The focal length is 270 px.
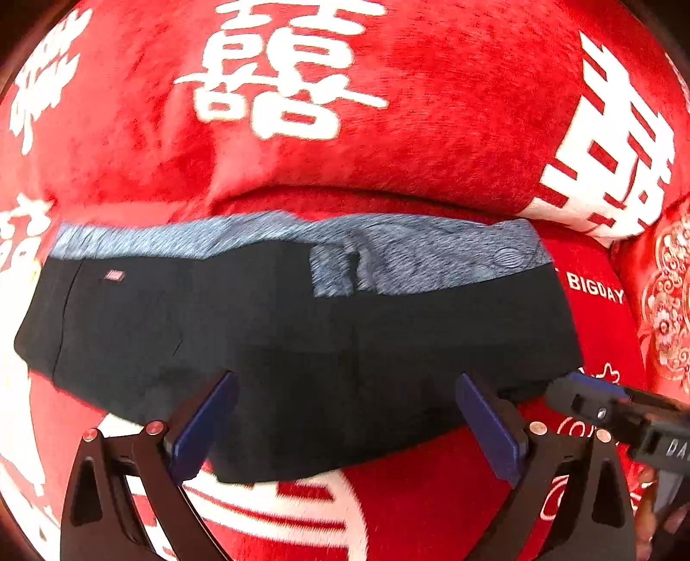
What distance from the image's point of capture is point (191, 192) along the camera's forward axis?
223 millimetres

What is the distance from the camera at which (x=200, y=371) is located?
153mm

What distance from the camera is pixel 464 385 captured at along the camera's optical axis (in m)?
0.10

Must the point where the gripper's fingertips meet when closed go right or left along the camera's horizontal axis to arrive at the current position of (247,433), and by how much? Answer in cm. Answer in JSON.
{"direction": "left", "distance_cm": 5.9}

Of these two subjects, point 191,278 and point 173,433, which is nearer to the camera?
point 173,433

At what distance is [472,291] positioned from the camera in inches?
7.69

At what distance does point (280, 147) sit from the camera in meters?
0.19

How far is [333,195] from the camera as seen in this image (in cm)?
23.3

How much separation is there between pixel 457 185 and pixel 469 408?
186 mm

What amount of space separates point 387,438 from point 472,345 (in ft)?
0.29

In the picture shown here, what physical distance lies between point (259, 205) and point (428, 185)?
6.04 inches

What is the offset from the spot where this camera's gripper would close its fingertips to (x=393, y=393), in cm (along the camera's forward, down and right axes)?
(2.4, 3.1, 2.9)

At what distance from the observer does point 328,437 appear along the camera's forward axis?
0.457 ft

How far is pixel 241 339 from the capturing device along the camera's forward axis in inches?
6.50

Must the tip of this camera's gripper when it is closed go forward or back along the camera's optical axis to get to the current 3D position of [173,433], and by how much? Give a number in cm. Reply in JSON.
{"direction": "back", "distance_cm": 6.9}

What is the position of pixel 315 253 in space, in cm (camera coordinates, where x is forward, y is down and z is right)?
(19.6, -2.5, -2.4)

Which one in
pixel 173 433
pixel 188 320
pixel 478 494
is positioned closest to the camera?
pixel 173 433

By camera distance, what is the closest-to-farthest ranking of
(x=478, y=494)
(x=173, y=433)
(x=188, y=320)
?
(x=173, y=433), (x=478, y=494), (x=188, y=320)

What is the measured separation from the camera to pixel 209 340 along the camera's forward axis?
0.16 metres

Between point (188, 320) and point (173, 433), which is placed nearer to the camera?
point (173, 433)

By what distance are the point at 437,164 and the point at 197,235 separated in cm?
21.2

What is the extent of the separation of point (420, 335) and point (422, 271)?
0.05 m

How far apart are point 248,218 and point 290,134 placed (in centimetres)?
7.7

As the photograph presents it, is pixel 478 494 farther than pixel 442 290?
No

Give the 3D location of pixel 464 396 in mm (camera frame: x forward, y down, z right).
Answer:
(102, 48, 51)

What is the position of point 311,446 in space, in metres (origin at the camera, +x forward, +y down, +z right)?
(0.136, 0.094, -0.021)

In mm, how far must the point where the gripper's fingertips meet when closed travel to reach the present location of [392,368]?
47
